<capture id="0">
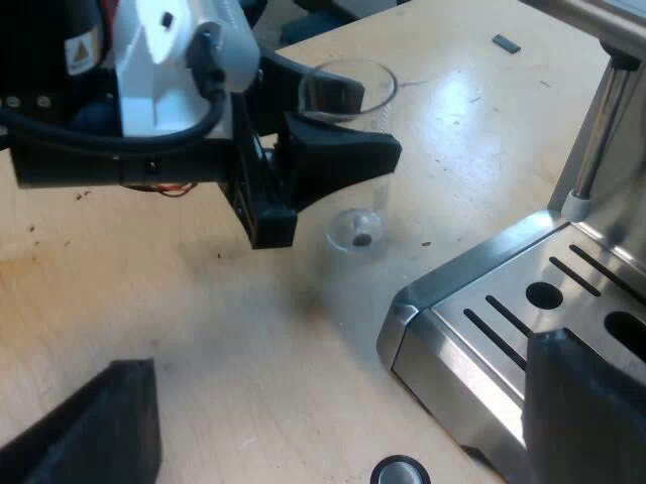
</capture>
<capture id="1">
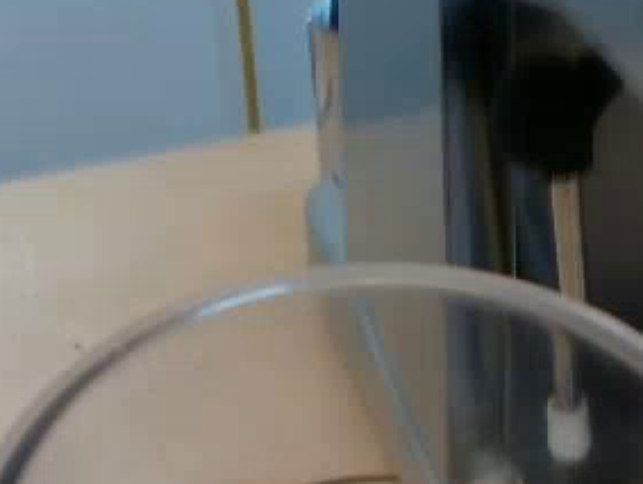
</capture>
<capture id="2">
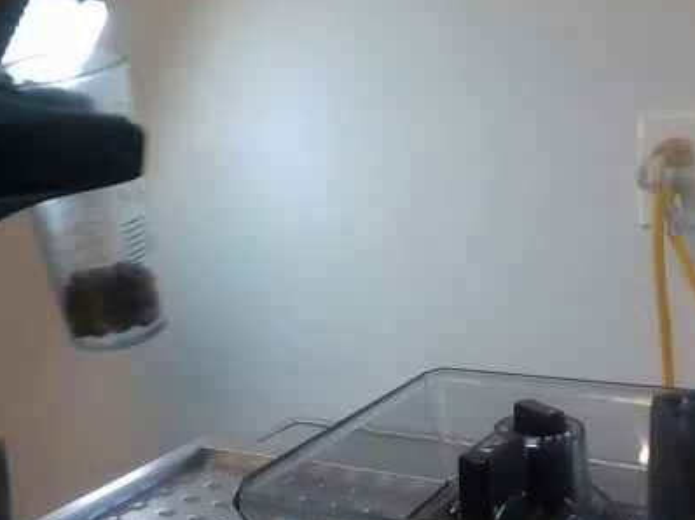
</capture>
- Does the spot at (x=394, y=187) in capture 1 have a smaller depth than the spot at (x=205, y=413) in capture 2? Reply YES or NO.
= YES
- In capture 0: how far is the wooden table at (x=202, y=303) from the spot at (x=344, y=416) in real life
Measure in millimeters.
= 126
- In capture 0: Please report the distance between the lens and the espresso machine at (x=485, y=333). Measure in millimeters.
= 315
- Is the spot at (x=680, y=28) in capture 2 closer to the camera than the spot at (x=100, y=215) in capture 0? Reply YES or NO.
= NO
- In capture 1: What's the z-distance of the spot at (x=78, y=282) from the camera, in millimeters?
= 583
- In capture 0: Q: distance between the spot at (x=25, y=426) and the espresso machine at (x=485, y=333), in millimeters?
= 262
